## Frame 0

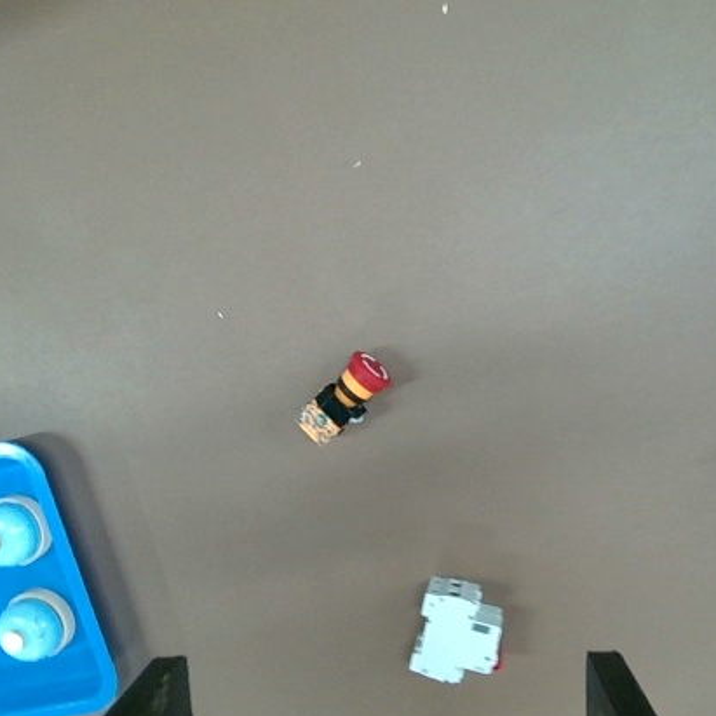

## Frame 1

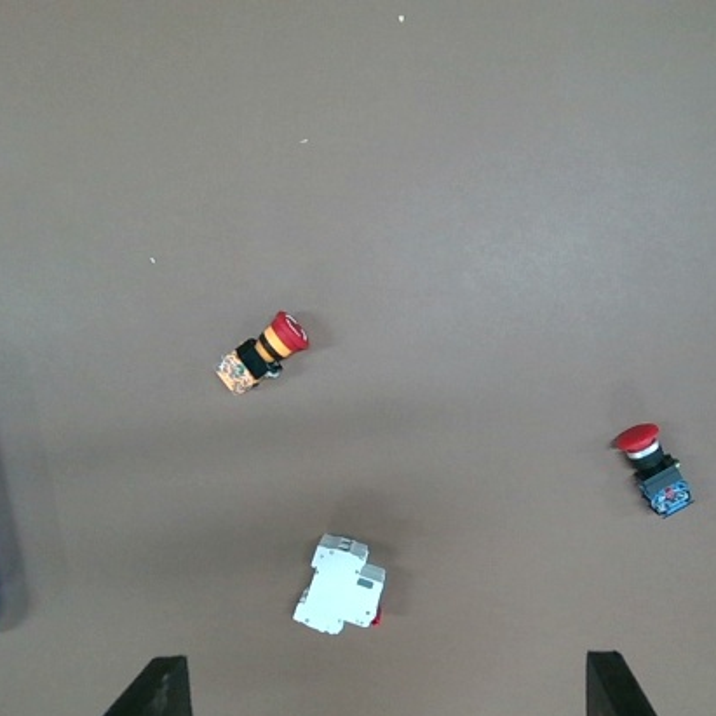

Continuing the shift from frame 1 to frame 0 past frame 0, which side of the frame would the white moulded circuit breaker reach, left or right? Right
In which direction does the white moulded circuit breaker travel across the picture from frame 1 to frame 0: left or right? Right
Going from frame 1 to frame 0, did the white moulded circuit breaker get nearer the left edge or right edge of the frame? Right edge
